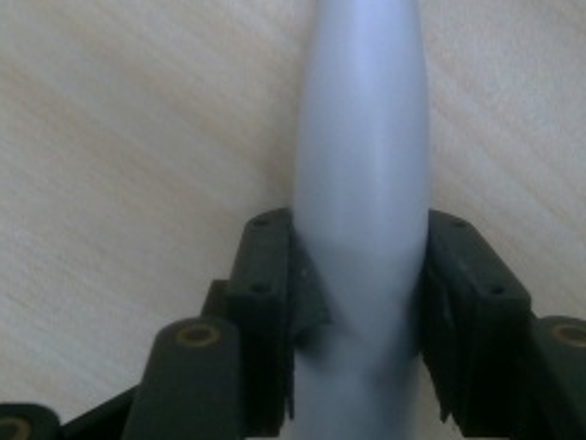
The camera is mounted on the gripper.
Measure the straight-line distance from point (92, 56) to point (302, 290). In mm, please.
Close to 68 mm.
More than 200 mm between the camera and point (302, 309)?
No
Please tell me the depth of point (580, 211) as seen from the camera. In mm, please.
Roughly 116 mm from the viewpoint.
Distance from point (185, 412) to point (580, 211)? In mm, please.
approx 100 mm
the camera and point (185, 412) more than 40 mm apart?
Yes
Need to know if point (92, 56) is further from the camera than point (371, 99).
Yes
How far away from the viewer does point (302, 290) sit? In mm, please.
Roughly 86 mm.
